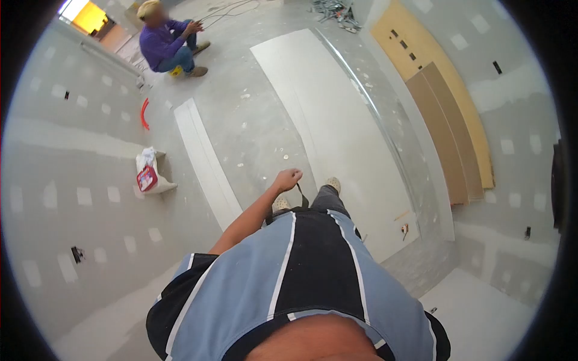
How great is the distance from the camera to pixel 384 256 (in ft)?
4.27

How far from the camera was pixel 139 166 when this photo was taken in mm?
1124

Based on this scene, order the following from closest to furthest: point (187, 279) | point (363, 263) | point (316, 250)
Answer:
point (187, 279)
point (363, 263)
point (316, 250)

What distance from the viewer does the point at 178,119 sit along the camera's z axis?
142.4 centimetres

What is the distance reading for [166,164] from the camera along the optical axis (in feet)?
4.66

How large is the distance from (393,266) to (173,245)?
71.75 inches

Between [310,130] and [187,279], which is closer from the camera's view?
[187,279]

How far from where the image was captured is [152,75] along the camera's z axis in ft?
4.45

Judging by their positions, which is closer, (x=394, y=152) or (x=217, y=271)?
(x=217, y=271)

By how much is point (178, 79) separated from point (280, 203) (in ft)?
5.09

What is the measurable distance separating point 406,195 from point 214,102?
1836 mm

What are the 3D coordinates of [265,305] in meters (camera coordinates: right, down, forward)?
(-0.019, 0.132, 0.176)

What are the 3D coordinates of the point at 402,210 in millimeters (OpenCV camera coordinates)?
(1018, 200, 1338)

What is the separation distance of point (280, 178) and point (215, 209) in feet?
3.28

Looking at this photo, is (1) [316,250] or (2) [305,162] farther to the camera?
(2) [305,162]

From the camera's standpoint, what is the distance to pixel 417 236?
1309mm

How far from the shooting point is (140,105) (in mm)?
1320

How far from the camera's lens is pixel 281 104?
4.556 feet

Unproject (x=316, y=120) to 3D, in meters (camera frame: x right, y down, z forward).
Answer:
(0.261, -0.523, 1.381)

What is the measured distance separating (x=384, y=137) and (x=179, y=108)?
1.84m

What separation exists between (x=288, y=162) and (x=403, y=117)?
111.4 cm

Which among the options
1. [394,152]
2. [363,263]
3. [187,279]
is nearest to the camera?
[187,279]

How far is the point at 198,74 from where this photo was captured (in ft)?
4.50
